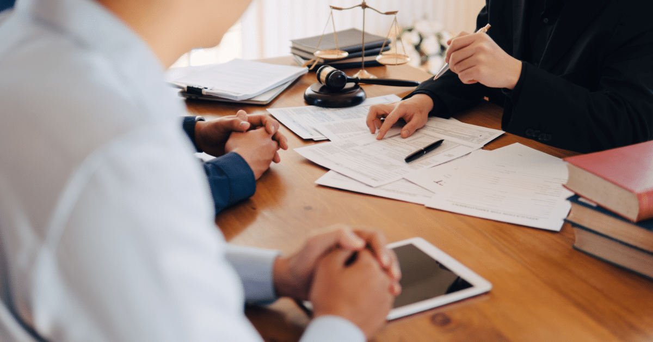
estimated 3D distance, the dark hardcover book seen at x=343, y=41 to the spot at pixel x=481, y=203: 70 centimeters
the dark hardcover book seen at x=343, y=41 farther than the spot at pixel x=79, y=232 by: 92 centimeters
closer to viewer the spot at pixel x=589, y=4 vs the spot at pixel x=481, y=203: The spot at pixel x=481, y=203
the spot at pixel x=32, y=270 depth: 48 centimeters
